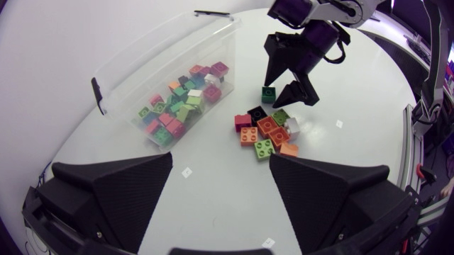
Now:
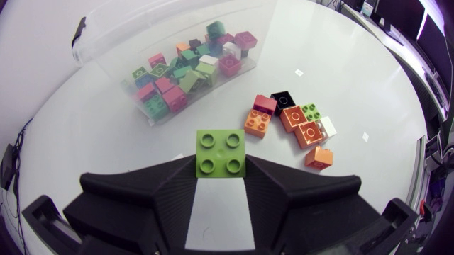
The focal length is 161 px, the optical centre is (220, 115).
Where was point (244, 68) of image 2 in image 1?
[224, 92]
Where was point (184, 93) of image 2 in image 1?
[181, 123]
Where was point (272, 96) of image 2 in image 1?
[248, 113]
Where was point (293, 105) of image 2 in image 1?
[265, 116]
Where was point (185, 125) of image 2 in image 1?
[187, 145]
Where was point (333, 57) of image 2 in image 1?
hidden
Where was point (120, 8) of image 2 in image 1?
[118, 63]
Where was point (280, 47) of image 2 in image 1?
[254, 66]
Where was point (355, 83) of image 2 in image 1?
[326, 79]
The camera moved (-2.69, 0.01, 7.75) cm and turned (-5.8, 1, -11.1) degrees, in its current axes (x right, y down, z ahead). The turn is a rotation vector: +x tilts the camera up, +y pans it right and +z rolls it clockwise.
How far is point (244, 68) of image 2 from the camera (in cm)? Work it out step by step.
In image 1: (224, 92)
Lens distortion: small
Corrected for the turn = (224, 92) rotated by (5.8, -1, 11.1) degrees = (227, 76)
Shift in x = 227 - 244 = -17 px
Pixels from centre = 227 - 220 = 7 px
Depth = (focal length * move right - pixels from centre * move ahead) / shift = (161 * (-2.69) - 7 * 7.75) / (-17) = (-433.09 - 54.25) / (-17) = -487.34 / (-17) = 28.7 cm
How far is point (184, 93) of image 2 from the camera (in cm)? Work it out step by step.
In image 1: (181, 123)
Lens distortion: small
Corrected for the turn = (181, 123) rotated by (5.8, -1, 11.1) degrees = (179, 99)
Shift in y = 99 - 93 = 6 px, too small to triangulate
Depth by eye ≈ 22.7 cm
